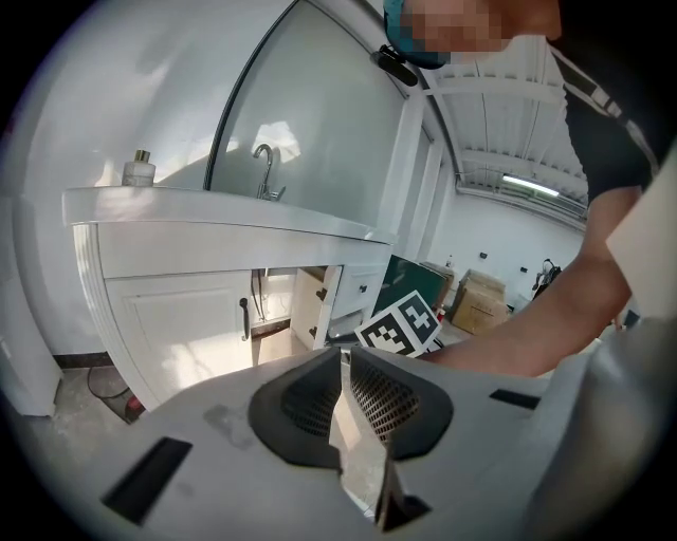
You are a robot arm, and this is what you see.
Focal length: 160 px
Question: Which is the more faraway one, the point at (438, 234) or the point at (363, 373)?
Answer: The more distant is the point at (438, 234).

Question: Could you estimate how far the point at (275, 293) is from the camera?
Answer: Somewhere near 849 millimeters.

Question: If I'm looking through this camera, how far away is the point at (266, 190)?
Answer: The point at (266, 190) sits about 604 millimeters away.

